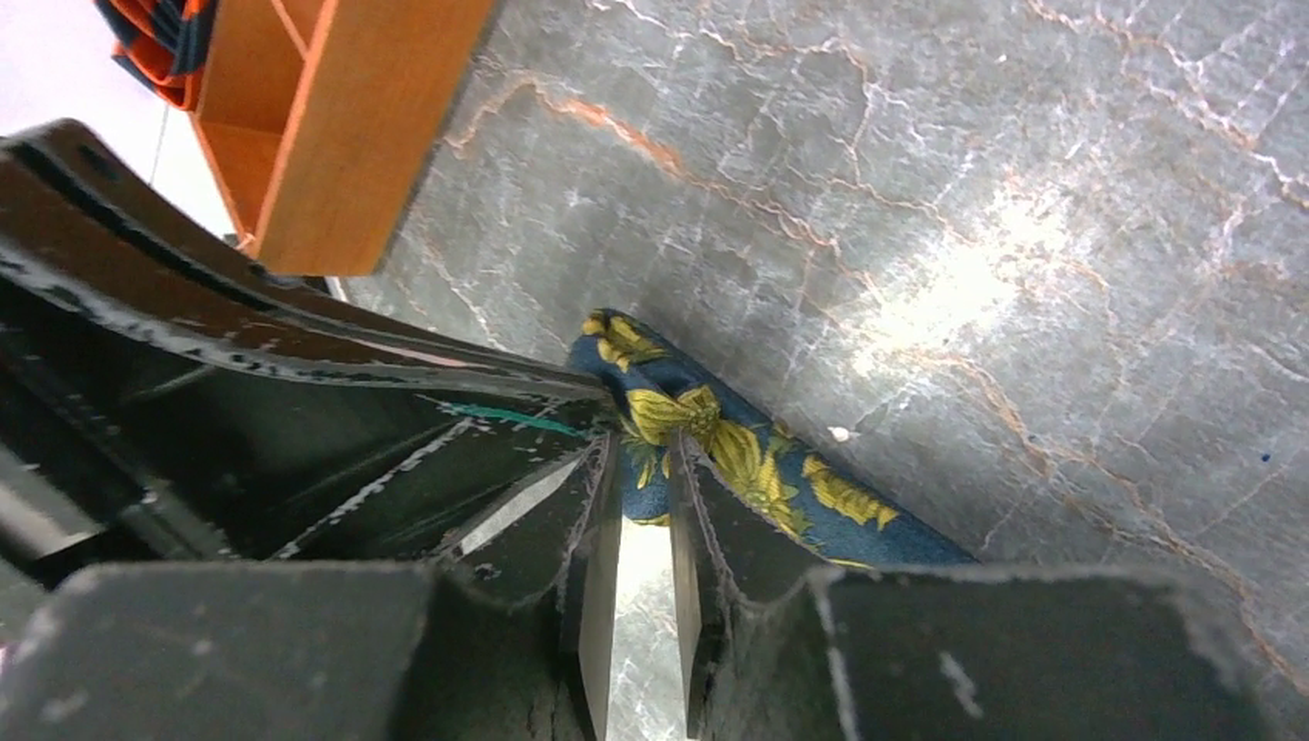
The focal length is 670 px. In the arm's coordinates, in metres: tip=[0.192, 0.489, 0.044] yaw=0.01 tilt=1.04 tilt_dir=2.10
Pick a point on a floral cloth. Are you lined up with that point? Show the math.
Floral cloth: at (848, 524)
Where the gripper would land if lowered straight down: (660, 444)
Error right in the picture ≈ 0.039 m
Error up in the picture ≈ -0.014 m
Picture right, in the arm's axes = (cos(yaw), sin(yaw)) = (cos(0.01), sin(0.01)) = (1.000, 0.010)
Picture up, in the arm's axes = (-sin(yaw), cos(yaw)) = (-0.010, 1.000)
Move = error right × picture right + error up × picture up = 0.039 × (1.000, 0.010) + (-0.014) × (-0.010, 1.000) = (0.039, -0.014) m
New position = tip + move = (0.192, 0.489) + (0.039, -0.014) = (0.231, 0.475) m
Distance to move = √(0.039² + (-0.014)²) = 0.041 m
Lined up (within 0.02 m)? 0.041 ≥ 0.02, so no
